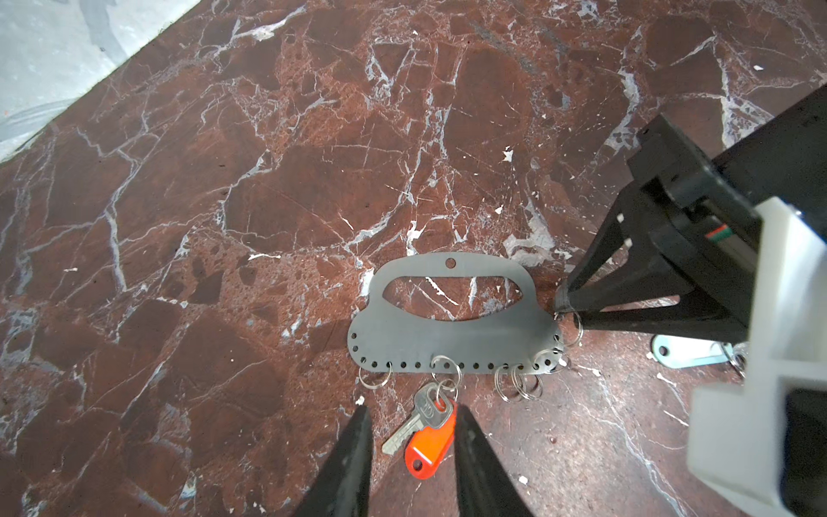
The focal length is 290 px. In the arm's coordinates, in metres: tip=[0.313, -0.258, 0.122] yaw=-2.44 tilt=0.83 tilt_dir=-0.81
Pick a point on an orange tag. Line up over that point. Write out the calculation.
Orange tag: at (430, 438)
Going straight down, the gripper lands at: (420, 398)
Offset right in the image: about 0.006 m
Offset up in the image: about -0.022 m
Image right, in the arm's axes = (cos(yaw), sin(yaw)) = (cos(-2.44), sin(-2.44)) = (-0.764, -0.645)
Image up, in the arm's axes = (-sin(yaw), cos(yaw)) = (0.645, -0.764)
Move = offset right * image right + offset up * image up = 0.006 * (-0.764, -0.645) + (-0.022) * (0.645, -0.764) = (-0.019, 0.013) m
Goal = tip + move = (0.313, -0.258) + (-0.019, 0.013) = (0.294, -0.245) m
Distance to move = sqrt((-0.019)^2 + 0.013^2) = 0.023 m
Lined up before the move (within 0.02 m)? 0.023 >= 0.02, so no
